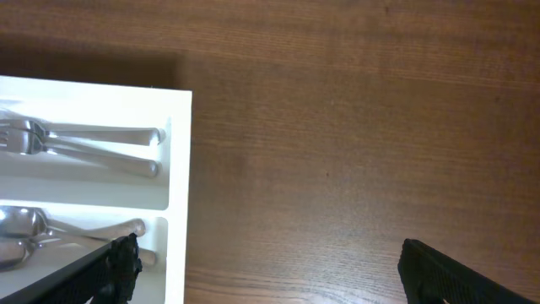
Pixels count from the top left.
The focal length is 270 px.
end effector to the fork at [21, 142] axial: 20.3 cm
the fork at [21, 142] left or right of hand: left
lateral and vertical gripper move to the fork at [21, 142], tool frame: left 27.4 cm, down 4.5 cm
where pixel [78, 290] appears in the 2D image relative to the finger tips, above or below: below
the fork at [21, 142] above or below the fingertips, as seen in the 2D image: above
